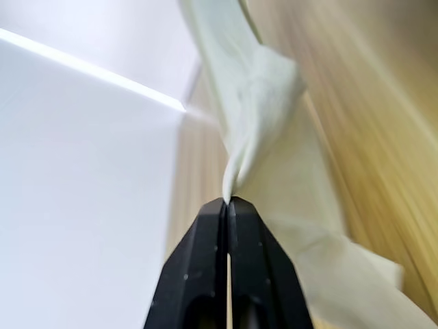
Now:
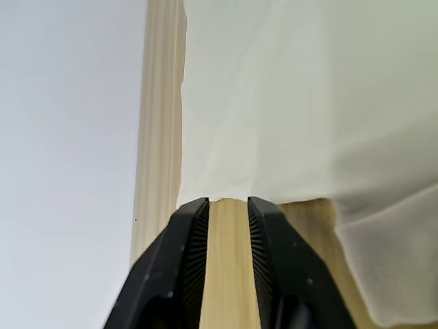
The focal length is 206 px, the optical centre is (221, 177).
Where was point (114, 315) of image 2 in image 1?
on the gripper
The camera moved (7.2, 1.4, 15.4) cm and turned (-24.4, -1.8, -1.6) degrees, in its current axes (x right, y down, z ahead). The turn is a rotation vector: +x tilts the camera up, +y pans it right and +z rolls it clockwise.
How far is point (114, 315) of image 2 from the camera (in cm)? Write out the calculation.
In image 1: it moves with the camera, so can't triangulate
Depth by eye ≈ 4.9 cm
